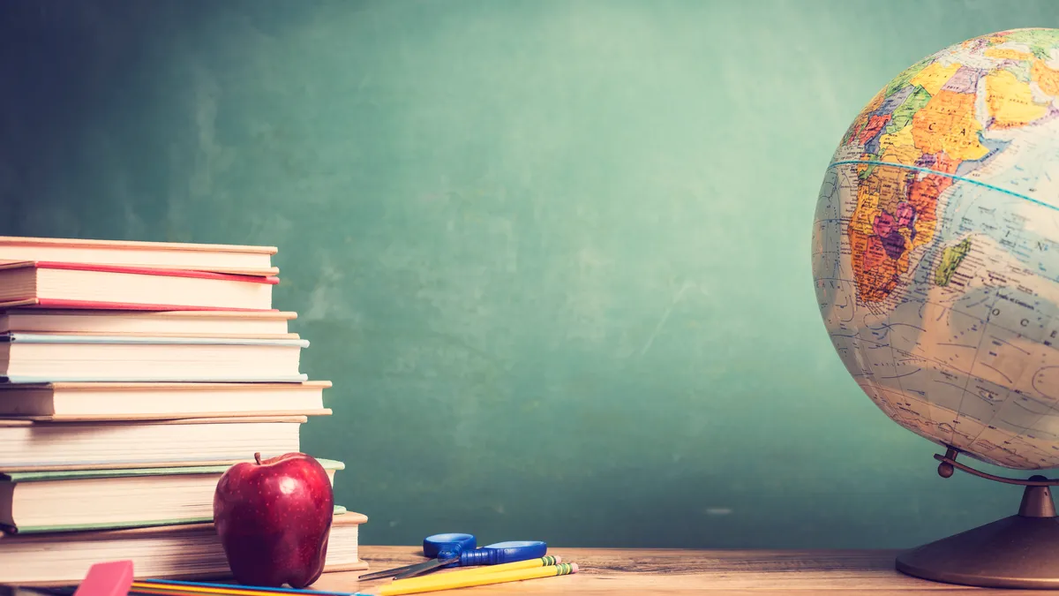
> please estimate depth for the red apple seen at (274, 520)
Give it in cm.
about 79 centimetres
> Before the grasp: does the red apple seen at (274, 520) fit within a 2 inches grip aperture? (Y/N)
N
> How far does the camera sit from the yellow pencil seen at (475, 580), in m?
about 0.84 metres
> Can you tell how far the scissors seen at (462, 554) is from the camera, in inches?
about 35 inches
